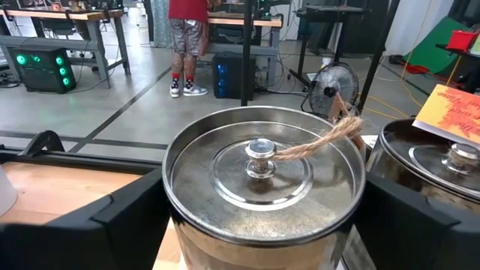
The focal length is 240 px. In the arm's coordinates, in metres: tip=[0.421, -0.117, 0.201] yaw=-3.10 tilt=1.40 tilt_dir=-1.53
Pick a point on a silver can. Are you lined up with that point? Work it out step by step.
Silver can: at (262, 210)
Spot straight below the gripper: (262, 174)
Gap right in the picture: about -0.002 m
Gap up in the picture: about -0.026 m
Picture right, in the arm's axes = (cos(yaw), sin(yaw)) = (cos(-3.10), sin(-3.10)) = (-0.999, -0.042)
Picture up, in the arm's axes = (-sin(yaw), cos(yaw)) = (0.042, -0.999)
Move = gap right * picture right + gap up * picture up = -0.002 * (-0.999, -0.042) + (-0.026) * (0.042, -0.999) = (0.001, 0.026) m
Goal = tip + move = (0.421, -0.117) + (0.001, 0.026) = (0.422, -0.091) m
Distance to move = sqrt(0.001^2 + 0.026^2) = 0.026 m
Lined up (within 0.02 m)? 0.026 >= 0.02, so no
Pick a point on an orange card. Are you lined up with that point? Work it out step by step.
Orange card: at (448, 115)
Spot straight below the gripper: (262, 174)
Gap right in the picture: about 0.111 m
Gap up in the picture: about 0.040 m
Picture right, in the arm's axes = (cos(yaw), sin(yaw)) = (cos(-3.10), sin(-3.10)) = (-0.999, -0.042)
Picture up, in the arm's axes = (-sin(yaw), cos(yaw)) = (0.042, -0.999)
Move = gap right * picture right + gap up * picture up = 0.111 * (-0.999, -0.042) + 0.040 * (0.042, -0.999) = (-0.109, -0.045) m
Goal = tip + move = (0.421, -0.117) + (-0.109, -0.045) = (0.312, -0.162) m
Distance to move = sqrt((-0.109)^2 + (-0.045)^2) = 0.118 m
Lined up (within 0.02 m)? 0.118 >= 0.02, so no
